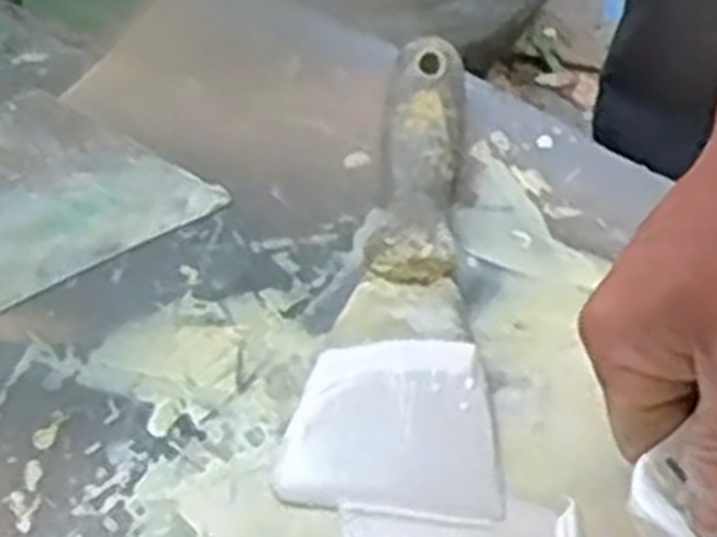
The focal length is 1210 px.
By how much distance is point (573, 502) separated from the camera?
1.345ft

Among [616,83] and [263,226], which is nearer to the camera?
[263,226]

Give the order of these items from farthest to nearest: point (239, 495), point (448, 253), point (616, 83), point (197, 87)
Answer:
point (616, 83)
point (197, 87)
point (448, 253)
point (239, 495)

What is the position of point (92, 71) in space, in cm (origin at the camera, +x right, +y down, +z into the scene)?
(-11.0, -8.1, 50.6)

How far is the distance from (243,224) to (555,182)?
0.417ft

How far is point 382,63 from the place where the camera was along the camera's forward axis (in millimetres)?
511

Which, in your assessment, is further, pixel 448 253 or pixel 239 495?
pixel 448 253

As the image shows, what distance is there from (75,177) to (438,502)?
0.188m

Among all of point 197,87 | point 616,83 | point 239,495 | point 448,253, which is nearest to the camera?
point 239,495

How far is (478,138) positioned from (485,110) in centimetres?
1.2

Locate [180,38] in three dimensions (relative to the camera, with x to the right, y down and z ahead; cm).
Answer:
(-7.5, -9.7, 51.8)

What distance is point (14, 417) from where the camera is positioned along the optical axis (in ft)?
1.361

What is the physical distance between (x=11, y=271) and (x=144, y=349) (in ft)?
0.194

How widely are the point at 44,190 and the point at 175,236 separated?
0.175ft

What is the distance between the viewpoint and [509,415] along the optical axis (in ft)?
1.399

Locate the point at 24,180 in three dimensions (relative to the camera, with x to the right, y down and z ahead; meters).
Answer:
(-0.127, -0.033, 0.464)

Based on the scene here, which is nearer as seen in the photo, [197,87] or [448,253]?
[448,253]

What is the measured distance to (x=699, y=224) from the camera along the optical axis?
33.6 cm

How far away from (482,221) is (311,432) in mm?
117

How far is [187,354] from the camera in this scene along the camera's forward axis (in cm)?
43.3

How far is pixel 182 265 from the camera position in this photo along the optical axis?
454mm

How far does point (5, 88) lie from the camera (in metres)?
0.498

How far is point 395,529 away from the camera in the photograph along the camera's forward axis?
39.9cm
